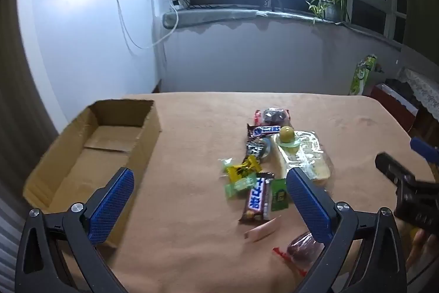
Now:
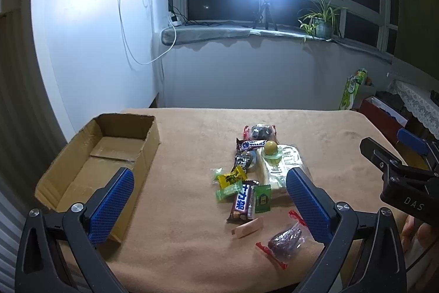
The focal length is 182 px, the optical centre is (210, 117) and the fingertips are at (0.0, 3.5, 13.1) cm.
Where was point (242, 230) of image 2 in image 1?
[257, 233]
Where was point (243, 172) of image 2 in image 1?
[257, 163]
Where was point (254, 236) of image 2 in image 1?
[271, 239]
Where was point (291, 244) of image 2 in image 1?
[314, 250]
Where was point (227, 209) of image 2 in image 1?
[238, 208]
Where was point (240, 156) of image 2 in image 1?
[253, 144]
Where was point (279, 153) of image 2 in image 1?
[296, 141]
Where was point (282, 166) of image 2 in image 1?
[301, 156]
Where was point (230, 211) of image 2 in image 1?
[243, 210]
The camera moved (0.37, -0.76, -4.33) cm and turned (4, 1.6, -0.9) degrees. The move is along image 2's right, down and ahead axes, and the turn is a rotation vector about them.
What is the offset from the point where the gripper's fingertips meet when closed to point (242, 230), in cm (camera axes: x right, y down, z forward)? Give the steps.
In image 1: (257, 233)
Lens distortion: large, but it has little effect on this depth
Without the rotation = (257, 233) rotated by (-4, -1.6, 0.9) degrees = (252, 252)
Shift in y = 252 - 230 = 22 px
Pixels from centre = 252 - 117 = 135 px
Depth = (focal length * move down - pixels from centre * move ahead) / shift = (182 * (-0.76) - 135 * (-4.33)) / 22 = (-138.32 - (-584.55)) / 22 = 446.23 / 22 = 20.3 cm
Right of the camera ≈ 4.3 cm
Down from the camera ≈ 15.0 cm
From the fingertips = (right, down, depth) - fingertips = (4.3, 15.0, 20.3) - (0.0, 3.5, 13.1) = (4.3, 11.5, 7.2) cm
Between the fingers? no
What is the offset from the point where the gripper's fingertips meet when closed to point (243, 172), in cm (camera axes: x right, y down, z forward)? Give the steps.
In image 1: (257, 163)
Lens distortion: small
Without the rotation = (257, 163) rotated by (-4, -1.6, 0.9) degrees = (252, 177)
Shift in x = 252 - 243 = 9 px, too small to triangulate
Estimated depth ≈ 28.5 cm
Right of the camera ≈ 5.5 cm
Down from the camera ≈ 9.1 cm
From the fingertips = (right, down, depth) - fingertips = (5.5, 9.1, 28.5) - (0.0, 3.5, 13.1) = (5.5, 5.6, 15.4) cm
Between the fingers? no
